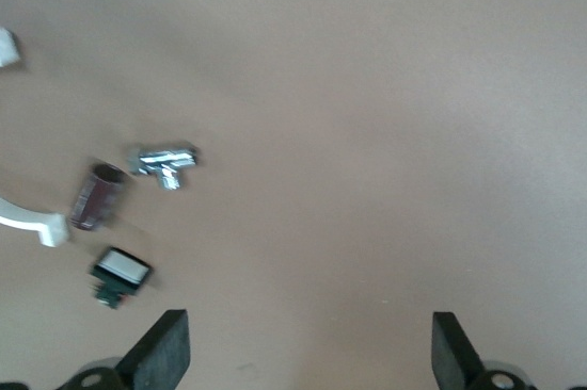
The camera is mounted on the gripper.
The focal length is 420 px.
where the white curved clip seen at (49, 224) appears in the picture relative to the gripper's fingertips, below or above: above
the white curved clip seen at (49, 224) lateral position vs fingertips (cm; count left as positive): +26.8
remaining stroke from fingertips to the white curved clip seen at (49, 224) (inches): 9.2
